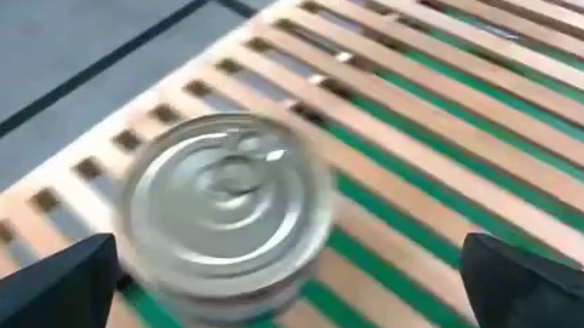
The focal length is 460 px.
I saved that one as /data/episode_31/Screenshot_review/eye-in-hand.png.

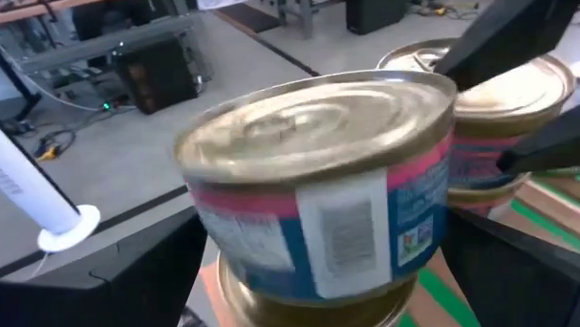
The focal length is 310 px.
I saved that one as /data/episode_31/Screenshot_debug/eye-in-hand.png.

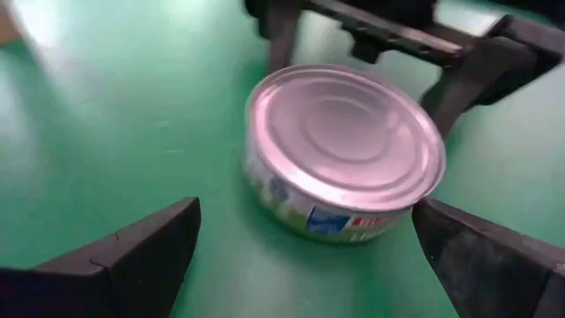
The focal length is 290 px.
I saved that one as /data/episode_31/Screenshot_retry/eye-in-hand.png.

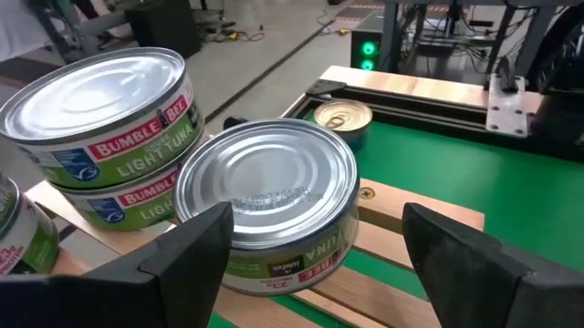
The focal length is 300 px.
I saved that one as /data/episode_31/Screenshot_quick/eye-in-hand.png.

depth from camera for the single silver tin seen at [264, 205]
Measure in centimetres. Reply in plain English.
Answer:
It's 12 centimeters away.
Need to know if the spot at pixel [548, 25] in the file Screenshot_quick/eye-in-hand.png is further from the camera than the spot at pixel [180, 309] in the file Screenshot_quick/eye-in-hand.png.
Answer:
yes
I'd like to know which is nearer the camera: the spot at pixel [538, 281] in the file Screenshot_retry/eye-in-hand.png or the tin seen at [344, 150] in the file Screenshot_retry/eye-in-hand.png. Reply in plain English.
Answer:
Going with the spot at pixel [538, 281] in the file Screenshot_retry/eye-in-hand.png.
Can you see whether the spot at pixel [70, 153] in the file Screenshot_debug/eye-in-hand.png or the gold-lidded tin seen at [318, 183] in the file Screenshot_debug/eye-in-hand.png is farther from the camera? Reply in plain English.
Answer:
It's the spot at pixel [70, 153] in the file Screenshot_debug/eye-in-hand.png.
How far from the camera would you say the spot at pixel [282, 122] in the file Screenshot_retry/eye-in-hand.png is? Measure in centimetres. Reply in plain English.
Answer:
11 centimeters or so.
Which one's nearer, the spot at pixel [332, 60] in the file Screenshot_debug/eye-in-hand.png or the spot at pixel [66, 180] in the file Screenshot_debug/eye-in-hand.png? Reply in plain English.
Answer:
Closer: the spot at pixel [66, 180] in the file Screenshot_debug/eye-in-hand.png
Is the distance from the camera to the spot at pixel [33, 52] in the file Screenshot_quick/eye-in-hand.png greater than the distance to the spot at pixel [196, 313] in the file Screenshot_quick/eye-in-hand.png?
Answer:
yes
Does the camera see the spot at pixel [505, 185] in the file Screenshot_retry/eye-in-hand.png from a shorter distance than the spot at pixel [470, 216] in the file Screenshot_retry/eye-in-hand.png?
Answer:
no
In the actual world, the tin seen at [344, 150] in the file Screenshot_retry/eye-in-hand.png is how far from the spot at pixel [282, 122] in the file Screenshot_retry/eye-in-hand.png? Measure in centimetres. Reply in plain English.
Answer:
Estimated: 3 centimeters.
